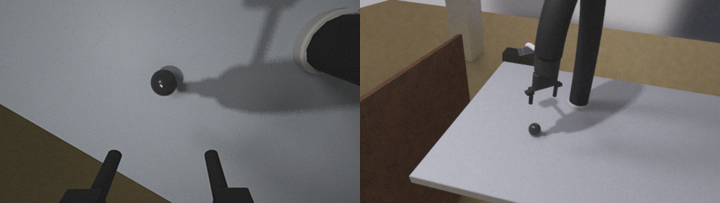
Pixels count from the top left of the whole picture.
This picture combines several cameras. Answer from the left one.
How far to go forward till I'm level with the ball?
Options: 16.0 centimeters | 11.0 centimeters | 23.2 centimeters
11.0 centimeters
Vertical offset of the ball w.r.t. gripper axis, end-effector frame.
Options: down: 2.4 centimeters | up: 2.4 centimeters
up: 2.4 centimeters
